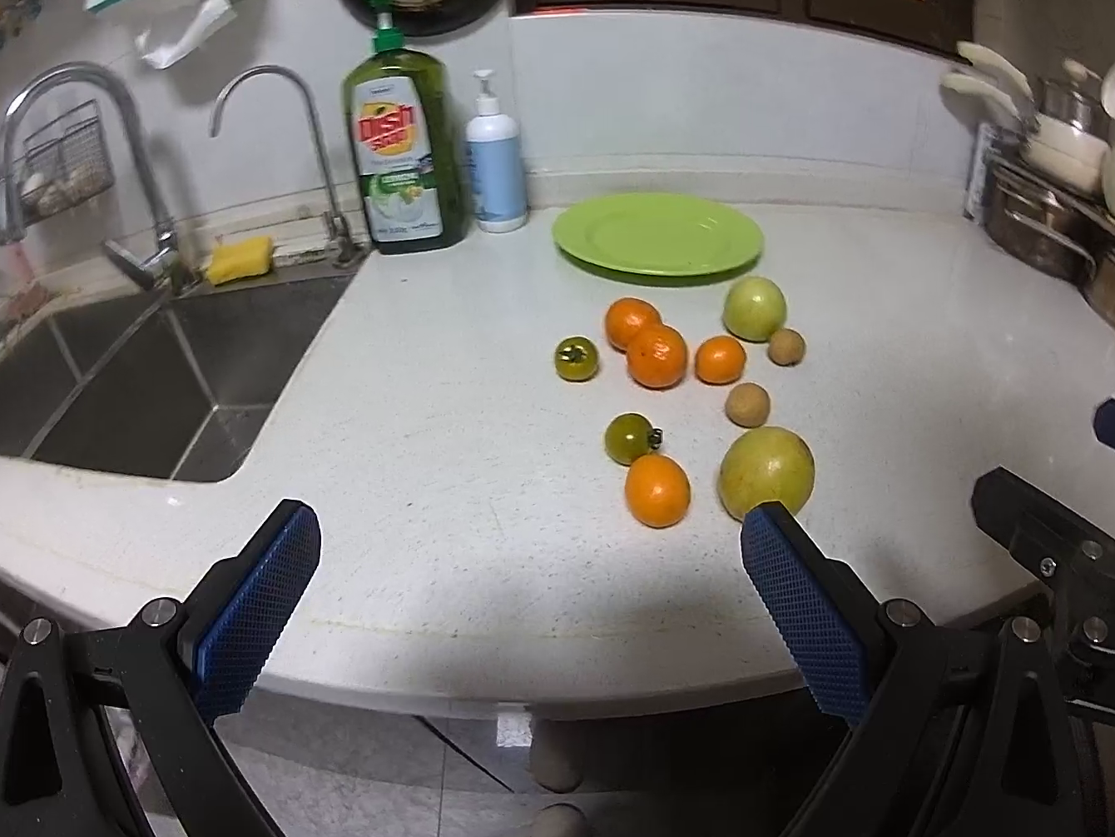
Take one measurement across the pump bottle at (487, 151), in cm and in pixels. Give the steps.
True size ≈ 6.0 cm
Endpoints: (466, 154), (521, 147)
Apparent size = √((521 - 466)² + (154 - 147)²) = 55 px
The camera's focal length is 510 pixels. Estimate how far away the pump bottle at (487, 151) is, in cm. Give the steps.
Distance from the camera = focal length × true size / apparent size = 510 × 6.0 / 55 = 55.6 cm
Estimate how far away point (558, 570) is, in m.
0.23
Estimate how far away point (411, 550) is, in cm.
24.8
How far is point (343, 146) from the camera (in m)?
0.60
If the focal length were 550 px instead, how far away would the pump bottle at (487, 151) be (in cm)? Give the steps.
Distance from the camera = focal length × true size / apparent size = 550 × 6.0 / 55 = 60.0 cm
